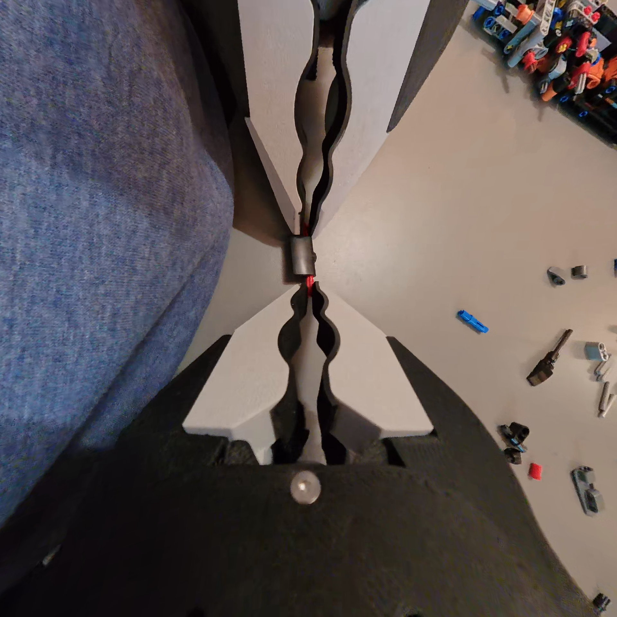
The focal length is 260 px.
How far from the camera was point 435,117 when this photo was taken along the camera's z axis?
191mm

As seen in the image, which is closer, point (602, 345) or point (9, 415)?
point (9, 415)

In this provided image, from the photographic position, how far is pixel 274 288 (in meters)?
0.152

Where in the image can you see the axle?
(310,283)

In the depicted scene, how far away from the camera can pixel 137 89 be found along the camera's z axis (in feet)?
0.233

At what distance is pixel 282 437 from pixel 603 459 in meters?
0.260

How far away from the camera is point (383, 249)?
17.1cm

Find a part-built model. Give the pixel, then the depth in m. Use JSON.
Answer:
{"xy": [567, 50], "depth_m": 0.202}

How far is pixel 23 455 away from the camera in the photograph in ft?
0.212

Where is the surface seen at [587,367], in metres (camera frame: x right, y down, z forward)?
(0.225, 0.047, 0.208)

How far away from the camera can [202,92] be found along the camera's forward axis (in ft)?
0.376

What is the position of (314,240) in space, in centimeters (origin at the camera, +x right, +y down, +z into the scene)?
(0.3, -4.2, 16.0)

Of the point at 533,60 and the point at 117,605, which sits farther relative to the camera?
the point at 533,60

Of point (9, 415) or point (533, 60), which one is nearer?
point (9, 415)

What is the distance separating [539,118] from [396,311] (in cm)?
21.7

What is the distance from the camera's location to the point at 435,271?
0.180 metres

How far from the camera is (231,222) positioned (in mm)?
138

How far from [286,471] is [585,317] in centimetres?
28.3

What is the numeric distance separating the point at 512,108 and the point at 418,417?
0.909 ft
